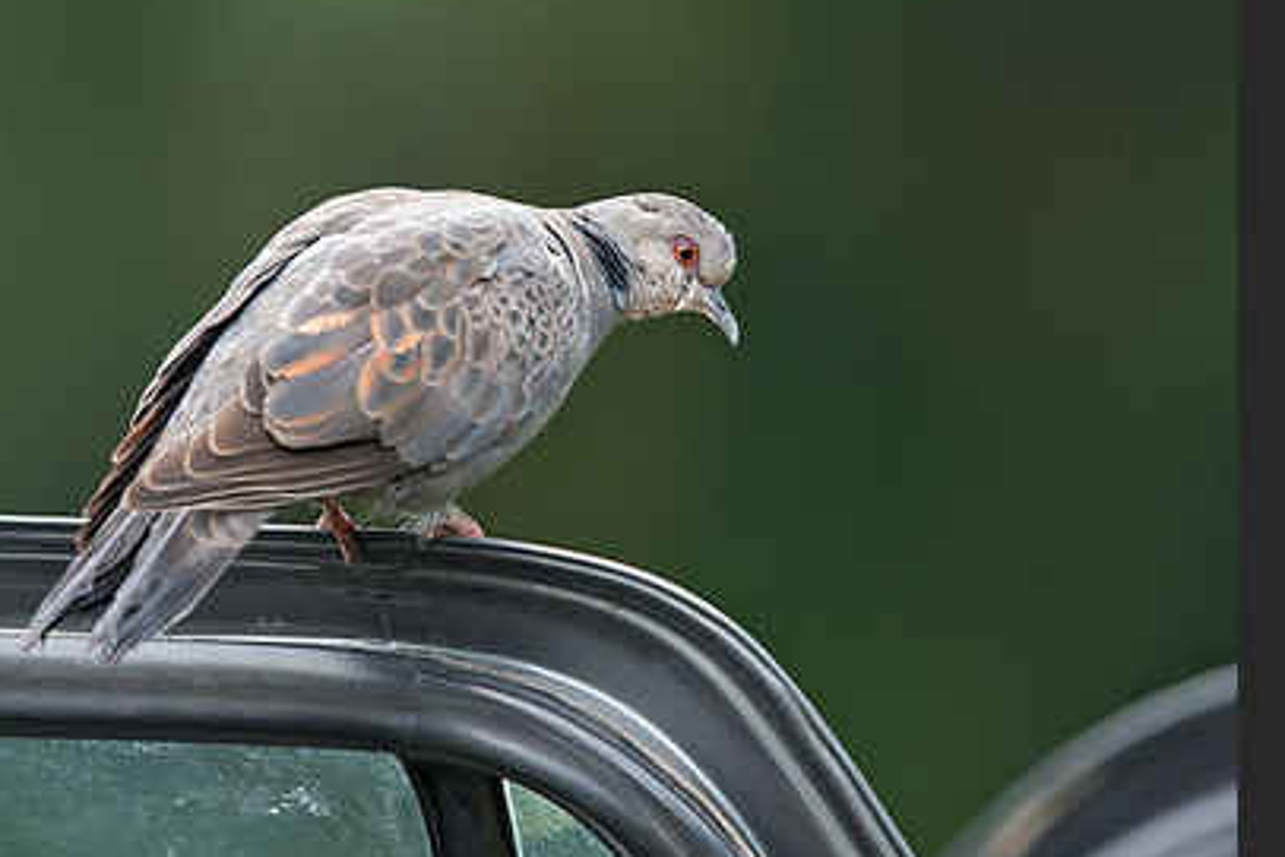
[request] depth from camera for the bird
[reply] 98.7 cm.
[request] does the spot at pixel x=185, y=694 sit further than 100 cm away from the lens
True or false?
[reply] False.
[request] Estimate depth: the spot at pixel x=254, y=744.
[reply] 76.0 cm.
